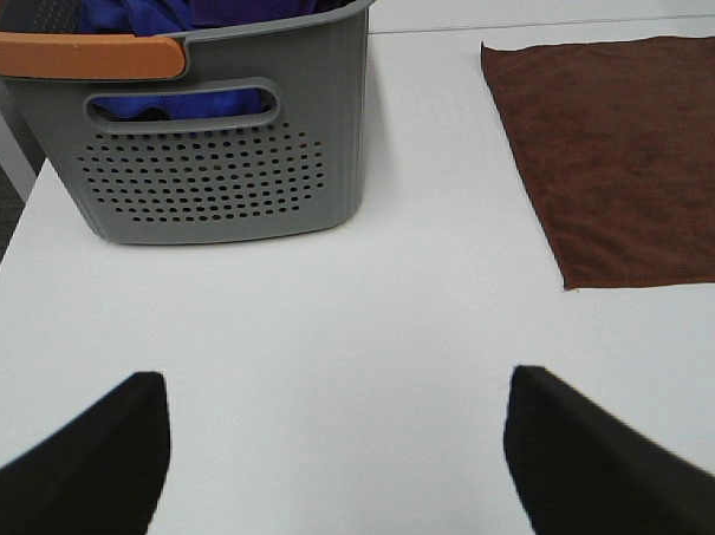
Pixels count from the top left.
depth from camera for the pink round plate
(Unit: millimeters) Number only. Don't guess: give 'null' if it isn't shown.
null
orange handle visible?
yep
